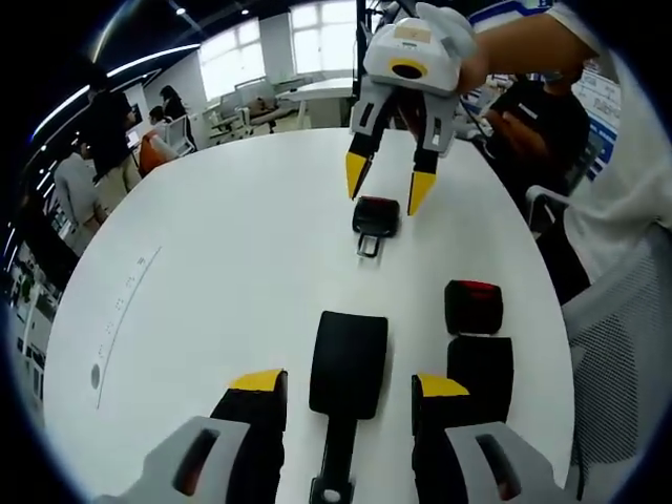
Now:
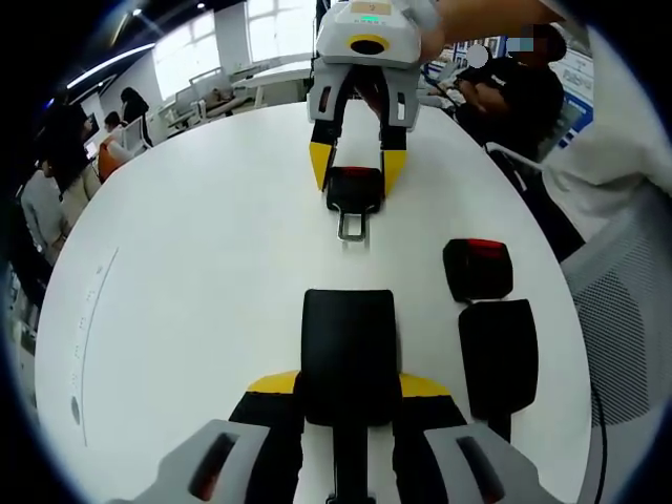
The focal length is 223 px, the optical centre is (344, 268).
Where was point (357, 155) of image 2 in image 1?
[386, 182]
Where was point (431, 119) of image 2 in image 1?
[461, 151]
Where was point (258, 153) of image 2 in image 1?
[296, 174]
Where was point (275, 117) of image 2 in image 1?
[318, 139]
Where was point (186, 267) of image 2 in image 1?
[222, 269]
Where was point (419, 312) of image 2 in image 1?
[416, 335]
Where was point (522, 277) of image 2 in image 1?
[519, 316]
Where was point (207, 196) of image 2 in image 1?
[246, 209]
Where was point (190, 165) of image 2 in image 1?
[233, 175]
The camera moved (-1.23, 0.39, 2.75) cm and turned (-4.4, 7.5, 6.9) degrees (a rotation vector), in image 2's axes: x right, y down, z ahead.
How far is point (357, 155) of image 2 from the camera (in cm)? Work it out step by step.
Same point in image 1: (386, 182)
Lens distortion: too large to triangulate
Depth: about 25.4 cm
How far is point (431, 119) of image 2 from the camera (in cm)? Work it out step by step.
Same point in image 1: (461, 151)
Lens distortion: too large to triangulate
Depth: about 36.2 cm
